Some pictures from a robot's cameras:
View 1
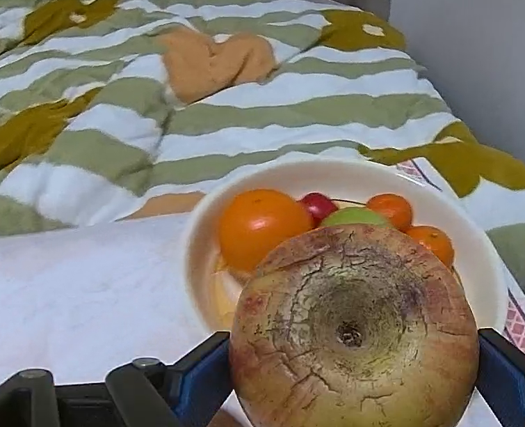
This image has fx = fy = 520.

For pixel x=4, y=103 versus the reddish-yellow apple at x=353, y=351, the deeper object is pixel x=4, y=103.
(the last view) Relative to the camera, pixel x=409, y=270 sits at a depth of 0.127 meters.
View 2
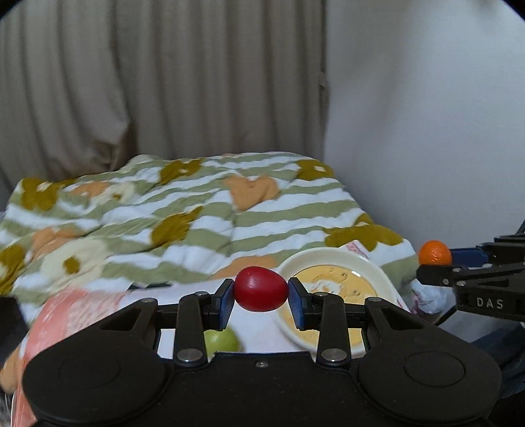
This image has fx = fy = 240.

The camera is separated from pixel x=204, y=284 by 0.439 meters.
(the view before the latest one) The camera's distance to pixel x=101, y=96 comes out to 0.755 meters.
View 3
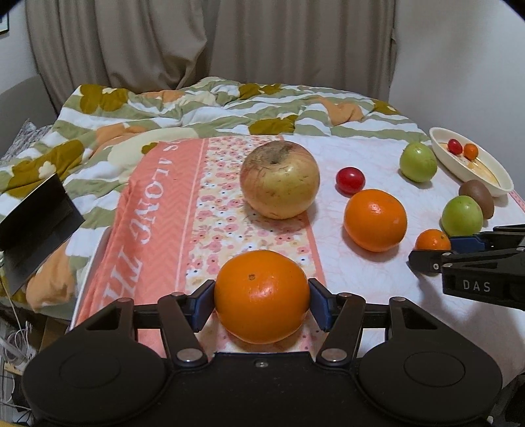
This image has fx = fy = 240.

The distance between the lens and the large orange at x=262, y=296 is 0.123 meters.
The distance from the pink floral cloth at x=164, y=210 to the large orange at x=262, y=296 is 0.162 meters.
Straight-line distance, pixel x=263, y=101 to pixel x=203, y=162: 0.810 meters.
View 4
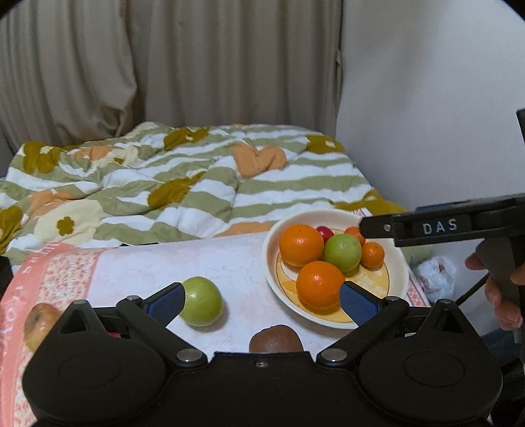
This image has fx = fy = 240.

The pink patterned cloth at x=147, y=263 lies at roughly 0.326 meters from the camera.
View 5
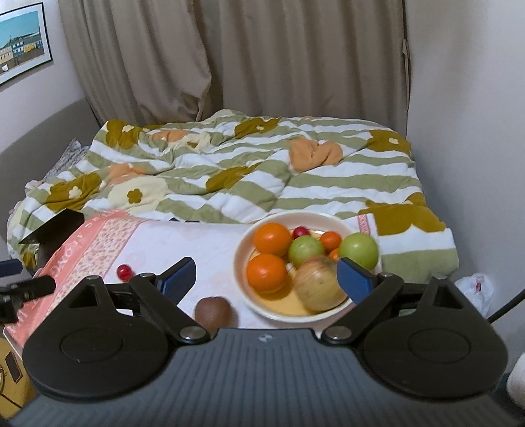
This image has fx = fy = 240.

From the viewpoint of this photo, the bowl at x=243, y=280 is 0.353 meters away.
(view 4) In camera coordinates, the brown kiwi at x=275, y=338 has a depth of 0.221 meters.
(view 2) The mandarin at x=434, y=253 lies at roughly 0.179 meters from the camera.
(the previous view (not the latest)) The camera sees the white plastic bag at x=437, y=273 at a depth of 0.644 meters.
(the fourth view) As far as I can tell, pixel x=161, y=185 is 0.778 meters from the camera.
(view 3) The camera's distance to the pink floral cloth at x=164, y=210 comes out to 0.238 meters.
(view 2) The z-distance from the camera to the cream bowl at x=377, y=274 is 0.383 meters.
